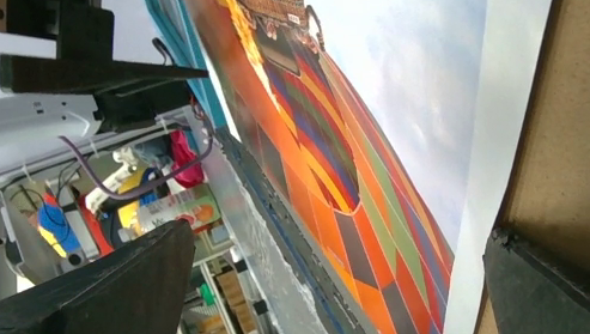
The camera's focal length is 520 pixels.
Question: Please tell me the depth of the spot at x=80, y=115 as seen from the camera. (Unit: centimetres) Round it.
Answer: About 68 centimetres.

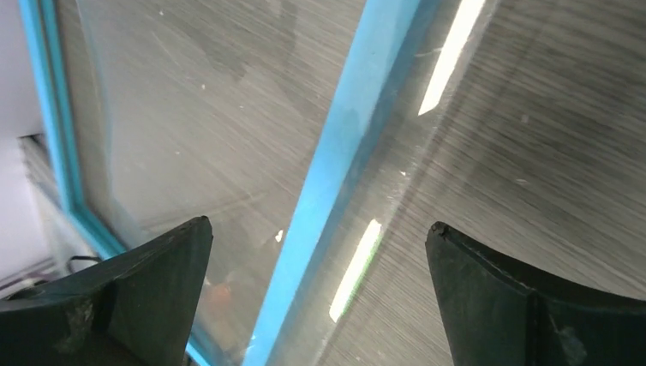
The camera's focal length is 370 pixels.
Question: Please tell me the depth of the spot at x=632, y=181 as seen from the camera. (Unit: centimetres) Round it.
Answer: About 12 centimetres.

